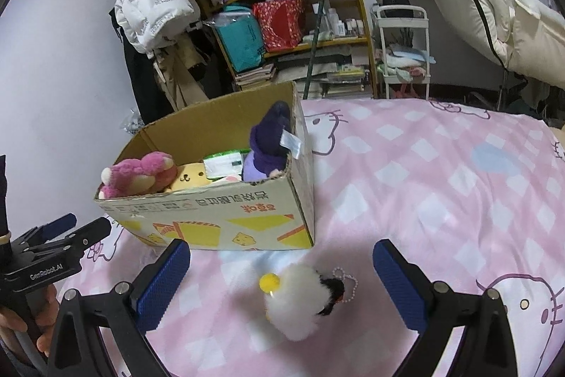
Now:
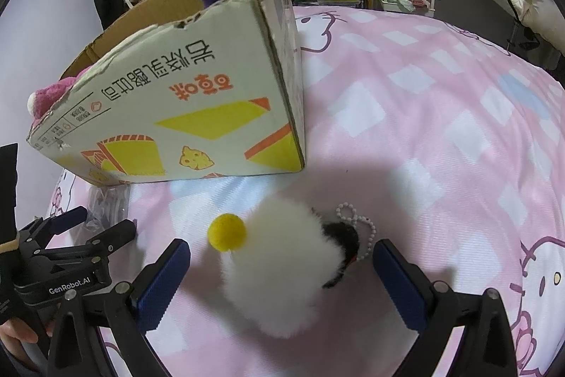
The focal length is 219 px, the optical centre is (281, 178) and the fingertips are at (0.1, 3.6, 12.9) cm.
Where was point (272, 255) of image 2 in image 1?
[292, 296]
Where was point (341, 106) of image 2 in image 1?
[339, 202]
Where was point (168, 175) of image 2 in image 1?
[219, 246]
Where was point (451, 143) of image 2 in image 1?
[417, 220]
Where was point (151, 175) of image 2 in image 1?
[206, 246]
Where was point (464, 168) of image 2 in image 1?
[425, 237]
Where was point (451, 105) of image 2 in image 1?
[420, 191]
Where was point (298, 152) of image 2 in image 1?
[309, 238]
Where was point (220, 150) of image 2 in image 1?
[262, 236]
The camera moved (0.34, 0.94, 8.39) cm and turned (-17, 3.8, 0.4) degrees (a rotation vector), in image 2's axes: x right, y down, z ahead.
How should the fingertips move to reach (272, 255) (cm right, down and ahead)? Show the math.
In image 1: (292, 296)
Lens distortion: too large to triangulate
Depth by eye ≈ 10.7 cm
Right of the camera = (x − centre x) × depth / focal length = (272 − 281) × 10.7 / 219 = -0.4 cm
Down from the camera = (y − centre y) × depth / focal length = (255 − 178) × 10.7 / 219 = 3.8 cm
Offset = (right, down, depth) − fingertips = (-0.4, 3.8, 10.7) − (0.1, 3.6, 12.9) = (-0.5, 0.2, -2.2) cm
Would the fingertips close on that exact spot? yes
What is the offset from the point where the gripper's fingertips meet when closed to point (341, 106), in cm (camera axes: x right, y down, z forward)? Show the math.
In image 1: (339, 202)
Lens distortion: too large to triangulate
Depth by eye ≈ 15.4 cm
Right of the camera ≈ 4.5 cm
Down from the camera ≈ -5.4 cm
Offset = (right, down, depth) − fingertips = (4.5, -5.4, 15.4) − (0.1, 3.6, 12.9) = (4.4, -9.0, 2.5) cm
Would the fingertips close on that exact spot? no
